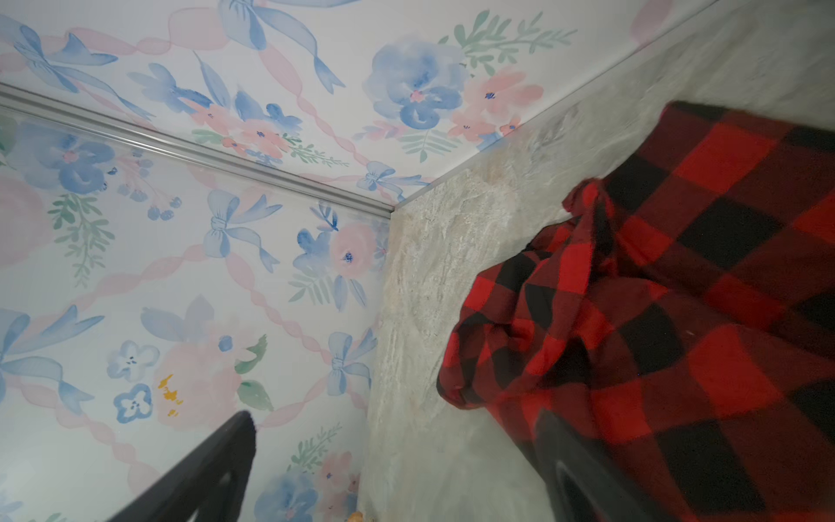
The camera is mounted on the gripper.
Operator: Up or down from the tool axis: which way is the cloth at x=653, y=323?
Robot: Move down.
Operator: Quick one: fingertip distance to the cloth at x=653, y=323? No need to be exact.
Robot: Around 230 mm to the cloth at x=653, y=323.
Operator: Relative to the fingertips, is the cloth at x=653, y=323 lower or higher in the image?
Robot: The cloth at x=653, y=323 is higher in the image.
